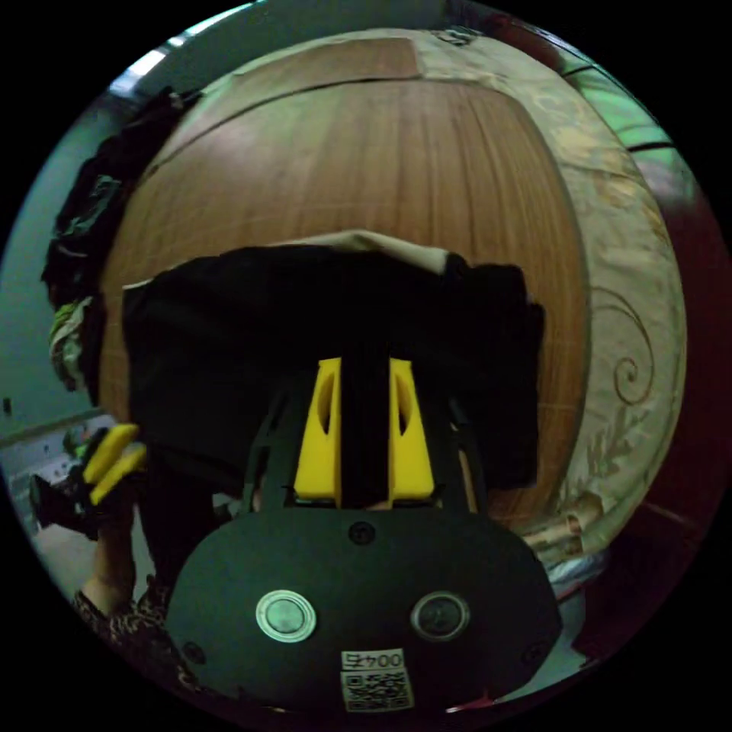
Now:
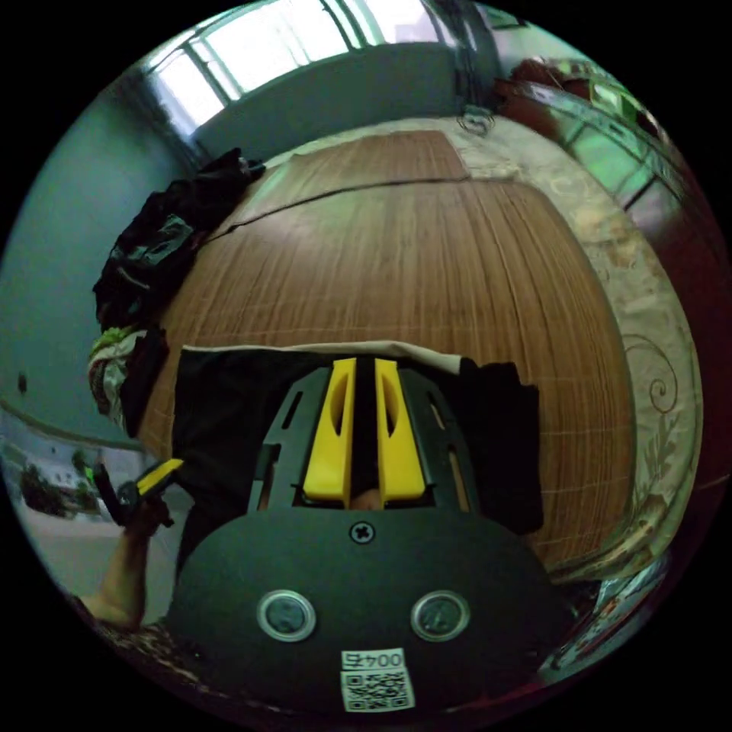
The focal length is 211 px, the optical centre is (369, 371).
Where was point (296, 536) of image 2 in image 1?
on the gripper
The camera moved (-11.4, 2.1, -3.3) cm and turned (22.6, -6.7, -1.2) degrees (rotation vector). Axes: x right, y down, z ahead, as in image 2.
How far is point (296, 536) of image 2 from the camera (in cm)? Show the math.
Same point in image 1: it moves with the camera, so can't triangulate
Depth by eye: about 4.2 cm
